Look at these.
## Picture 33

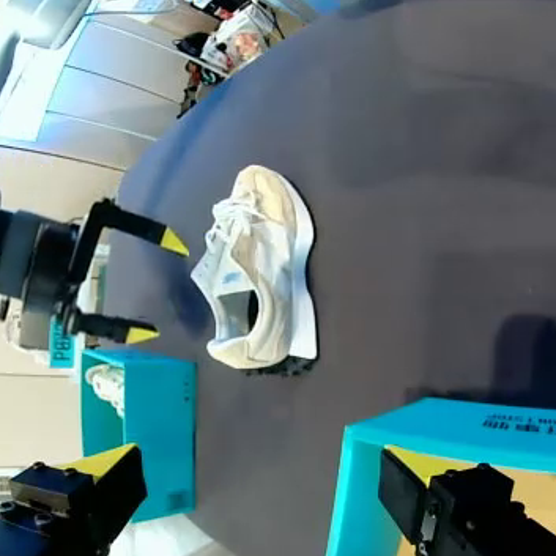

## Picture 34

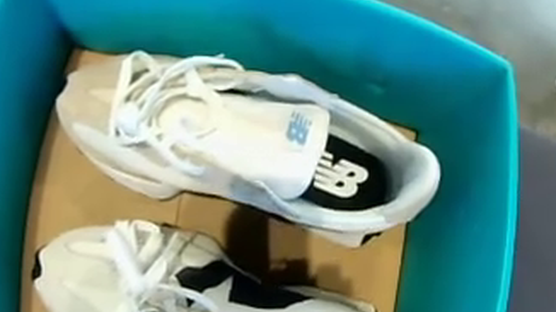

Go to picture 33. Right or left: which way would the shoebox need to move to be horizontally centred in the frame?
Right.

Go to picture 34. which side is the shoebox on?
Right.

